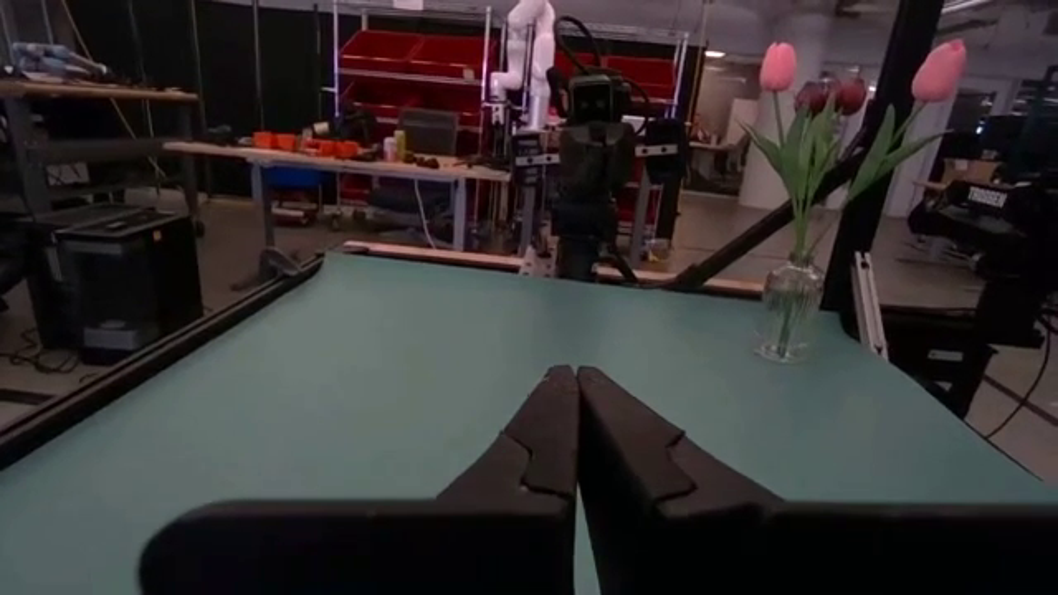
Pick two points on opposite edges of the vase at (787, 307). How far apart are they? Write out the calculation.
Actual size ≈ 5.6 cm
Edge pixels: (764, 303), (816, 313)
Apparent size = √((816 - 764)² + (313 - 303)²) = 53 px
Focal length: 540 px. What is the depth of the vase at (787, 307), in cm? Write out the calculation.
Depth = focal length × actual size / apparent size = 540 × 5.6 / 53 = 57.1 cm
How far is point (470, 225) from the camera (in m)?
3.488
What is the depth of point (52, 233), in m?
2.043
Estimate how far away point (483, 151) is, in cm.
370.7
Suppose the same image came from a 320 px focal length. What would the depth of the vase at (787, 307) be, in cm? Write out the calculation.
Depth = focal length × actual size / apparent size = 320 × 5.6 / 53 = 33.8 cm
